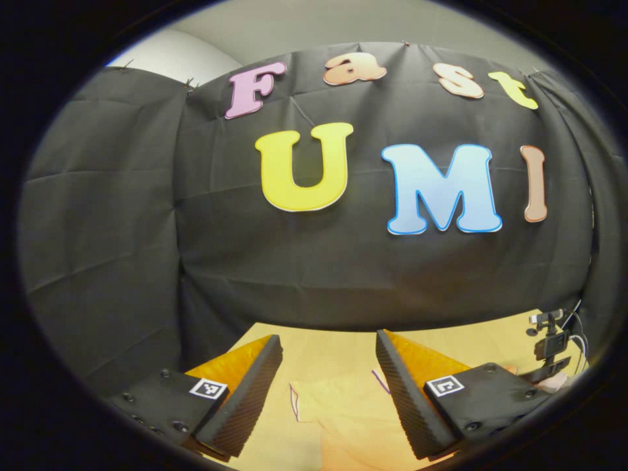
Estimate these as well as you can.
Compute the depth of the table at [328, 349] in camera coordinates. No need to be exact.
58 cm
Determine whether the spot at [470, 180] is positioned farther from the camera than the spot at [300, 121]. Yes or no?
no
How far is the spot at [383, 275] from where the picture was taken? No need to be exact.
64 cm
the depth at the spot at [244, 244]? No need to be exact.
80 cm
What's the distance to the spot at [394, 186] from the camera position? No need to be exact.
64 cm
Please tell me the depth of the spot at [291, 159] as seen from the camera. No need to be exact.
78 cm
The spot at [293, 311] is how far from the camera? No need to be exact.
74 cm
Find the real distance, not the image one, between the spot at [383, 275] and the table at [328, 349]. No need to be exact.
33 cm
